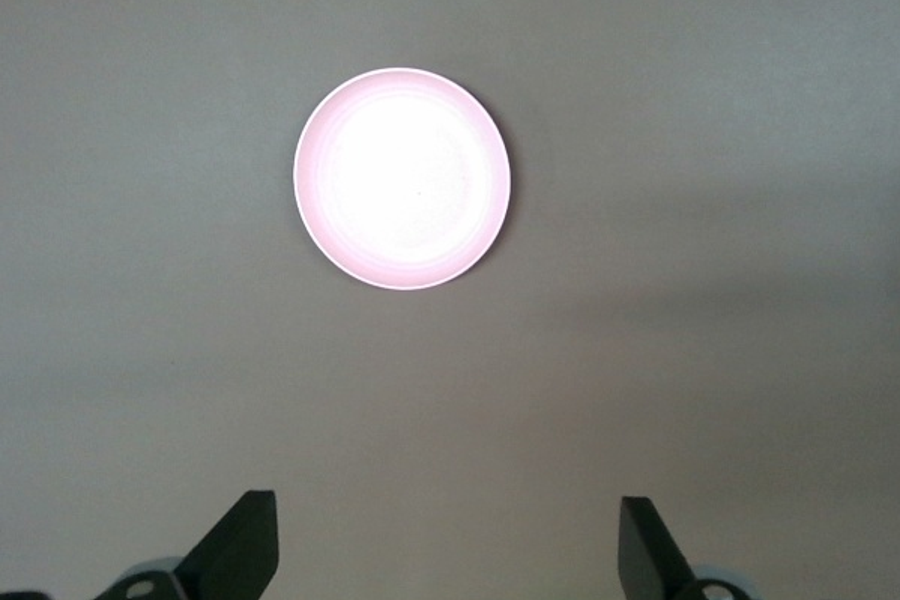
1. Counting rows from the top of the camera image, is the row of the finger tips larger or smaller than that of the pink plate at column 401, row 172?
Larger.
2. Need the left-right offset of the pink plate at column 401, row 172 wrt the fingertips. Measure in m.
0.069 m to the left.
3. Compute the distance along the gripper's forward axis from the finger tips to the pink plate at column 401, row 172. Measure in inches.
15.6 in.
